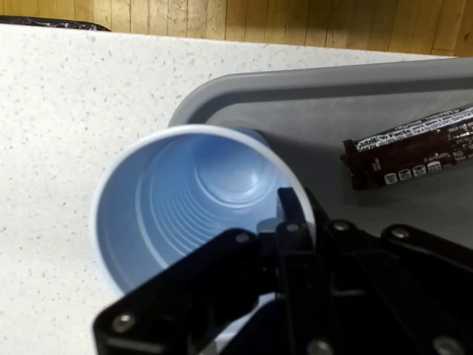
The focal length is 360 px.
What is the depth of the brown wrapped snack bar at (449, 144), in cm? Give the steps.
Real size ≈ 3.4 cm
Edge pixels: (439, 112), (455, 164)
Size in pixels = √((455 - 439)² + (164 - 112)²) = 54 px
Depth = focal length · real size / size in pixels = 360 · 3.4 / 54 = 22.7 cm
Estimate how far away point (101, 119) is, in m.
0.273
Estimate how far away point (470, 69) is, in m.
0.217
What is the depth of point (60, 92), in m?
0.271
